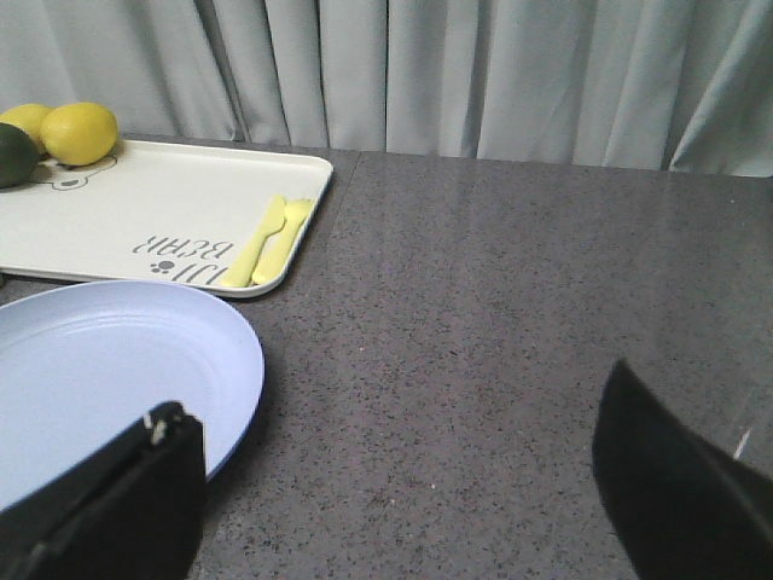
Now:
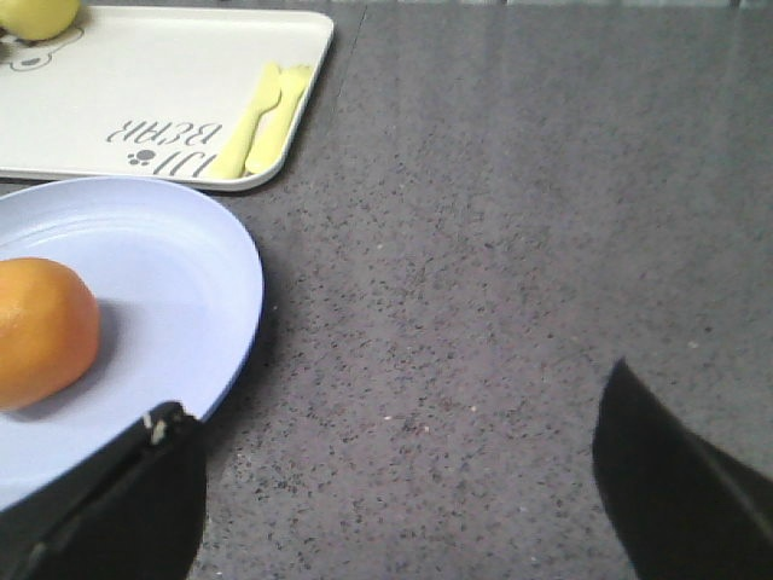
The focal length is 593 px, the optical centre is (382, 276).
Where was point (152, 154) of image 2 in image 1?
[172, 264]
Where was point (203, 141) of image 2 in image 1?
[216, 256]
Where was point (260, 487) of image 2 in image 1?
[247, 544]
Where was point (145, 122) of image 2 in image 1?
[167, 238]
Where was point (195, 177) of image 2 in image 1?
[207, 284]
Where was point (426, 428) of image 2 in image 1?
[393, 501]
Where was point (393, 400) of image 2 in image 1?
[365, 477]
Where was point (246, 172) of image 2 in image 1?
[252, 282]
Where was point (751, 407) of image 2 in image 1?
hidden
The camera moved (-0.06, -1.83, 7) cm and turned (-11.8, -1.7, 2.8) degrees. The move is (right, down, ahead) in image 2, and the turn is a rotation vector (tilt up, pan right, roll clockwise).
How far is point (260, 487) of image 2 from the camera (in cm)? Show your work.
In image 1: (247, 544)
Lens distortion: small
With the camera's turn undone = (247, 544) rotated by (11.8, 1.7, -2.8) degrees = (283, 412)
Parallax in y = 412 - 487 = -75 px
Pixels from centre = 412 - 276 = 136 px
Depth = (focal length * move down - pixels from centre * move ahead) / parallax = (593 * (-1.83) - 136 * 7) / (-75) = (-1085.19 - 952) / (-75) = -2037.19 / (-75) = 27.2 cm
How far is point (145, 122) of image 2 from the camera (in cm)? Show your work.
In image 1: (167, 238)
Lens distortion: small
With the camera's turn undone = (167, 238) rotated by (11.8, 1.7, -2.8) degrees = (175, 124)
Parallax in x = 175 - 145 = 30 px
Pixels from centre = 175 - 382 = -207 px
Depth = (focal length * move right - pixels from centre * move ahead) / parallax = (593 * (-0.06) - (-207) * 7) / 30 = (-35.58 - (-1449)) / 30 = 1413.42 / 30 = 47.1 cm
